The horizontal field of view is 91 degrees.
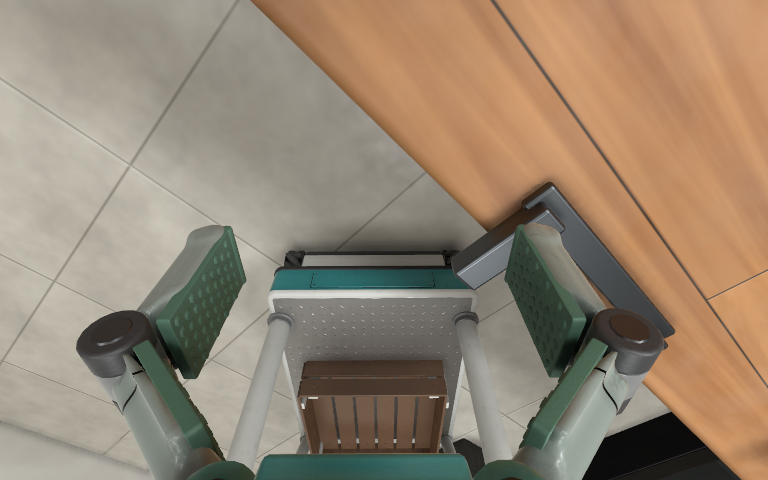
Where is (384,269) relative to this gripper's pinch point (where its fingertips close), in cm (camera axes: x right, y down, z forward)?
(0.5, 8.1, 95.4)

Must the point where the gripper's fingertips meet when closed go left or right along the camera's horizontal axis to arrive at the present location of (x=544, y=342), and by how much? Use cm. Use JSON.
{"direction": "right", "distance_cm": 5.0}

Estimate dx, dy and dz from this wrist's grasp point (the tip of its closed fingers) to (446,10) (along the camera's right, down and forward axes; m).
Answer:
(0.032, -0.109, 0.037)

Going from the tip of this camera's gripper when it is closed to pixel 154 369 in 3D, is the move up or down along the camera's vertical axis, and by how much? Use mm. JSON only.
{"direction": "down", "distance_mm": 24}

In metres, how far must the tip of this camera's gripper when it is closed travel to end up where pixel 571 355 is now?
0.070

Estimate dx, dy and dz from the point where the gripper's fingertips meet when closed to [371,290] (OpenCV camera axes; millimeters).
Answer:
(-30, 131, 879)

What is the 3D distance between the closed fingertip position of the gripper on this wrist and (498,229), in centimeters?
12.4

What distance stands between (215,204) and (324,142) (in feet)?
1.280

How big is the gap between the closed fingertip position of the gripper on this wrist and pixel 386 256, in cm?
101.0

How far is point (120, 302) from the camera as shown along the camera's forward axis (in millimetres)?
1353

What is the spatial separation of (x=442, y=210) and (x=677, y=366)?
2.760 ft

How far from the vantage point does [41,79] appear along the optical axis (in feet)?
3.025

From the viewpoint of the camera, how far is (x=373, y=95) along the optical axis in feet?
0.640

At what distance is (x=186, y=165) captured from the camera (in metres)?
1.052

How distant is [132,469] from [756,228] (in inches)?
106.47

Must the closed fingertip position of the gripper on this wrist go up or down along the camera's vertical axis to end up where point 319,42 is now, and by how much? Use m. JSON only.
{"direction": "up", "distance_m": 0.099}

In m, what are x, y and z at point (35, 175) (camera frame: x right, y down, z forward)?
(-0.983, -0.182, 1.068)

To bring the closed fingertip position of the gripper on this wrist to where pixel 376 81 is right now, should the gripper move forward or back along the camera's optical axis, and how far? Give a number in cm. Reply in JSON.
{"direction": "forward", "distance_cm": 5.5}

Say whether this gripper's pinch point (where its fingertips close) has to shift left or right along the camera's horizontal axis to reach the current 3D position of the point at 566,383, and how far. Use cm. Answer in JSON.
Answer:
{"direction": "right", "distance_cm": 4.1}

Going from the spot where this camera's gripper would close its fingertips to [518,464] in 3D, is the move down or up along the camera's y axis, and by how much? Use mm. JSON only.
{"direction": "down", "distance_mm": 34}
